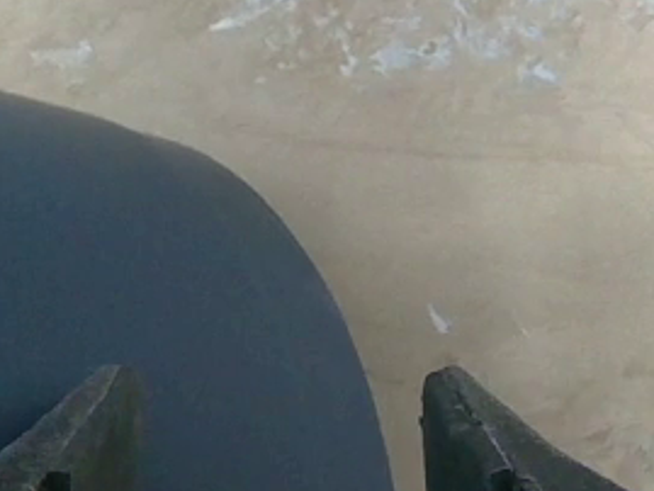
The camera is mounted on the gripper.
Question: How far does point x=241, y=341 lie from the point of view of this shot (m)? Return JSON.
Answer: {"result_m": 0.183}

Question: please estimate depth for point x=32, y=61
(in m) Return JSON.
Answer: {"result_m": 0.318}

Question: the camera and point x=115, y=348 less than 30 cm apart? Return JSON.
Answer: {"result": true}

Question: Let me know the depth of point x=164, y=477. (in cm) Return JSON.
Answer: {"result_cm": 15.1}

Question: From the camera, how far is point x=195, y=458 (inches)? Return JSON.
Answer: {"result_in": 6.3}

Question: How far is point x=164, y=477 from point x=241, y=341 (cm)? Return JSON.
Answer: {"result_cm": 3.7}

